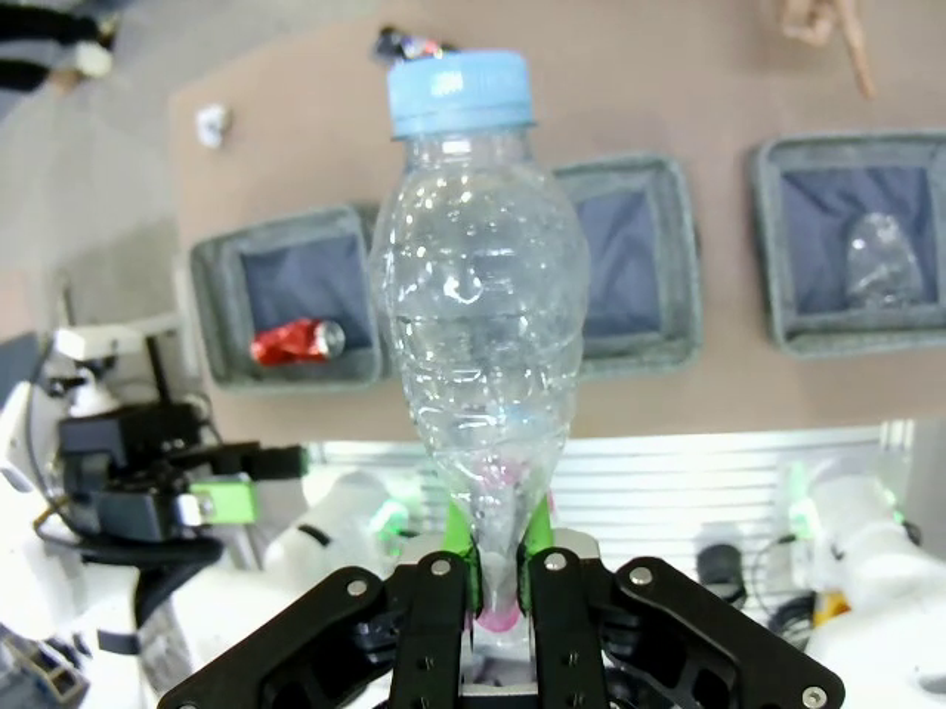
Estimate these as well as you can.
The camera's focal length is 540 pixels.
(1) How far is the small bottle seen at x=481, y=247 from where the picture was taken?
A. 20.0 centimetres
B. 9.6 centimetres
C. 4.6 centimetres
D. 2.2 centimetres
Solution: B
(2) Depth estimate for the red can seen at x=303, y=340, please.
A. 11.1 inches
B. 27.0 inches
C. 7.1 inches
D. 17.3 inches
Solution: B
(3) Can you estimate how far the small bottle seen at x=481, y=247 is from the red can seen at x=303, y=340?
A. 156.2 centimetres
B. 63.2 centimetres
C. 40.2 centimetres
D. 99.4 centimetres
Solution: B
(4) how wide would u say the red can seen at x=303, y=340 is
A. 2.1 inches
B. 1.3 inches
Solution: A
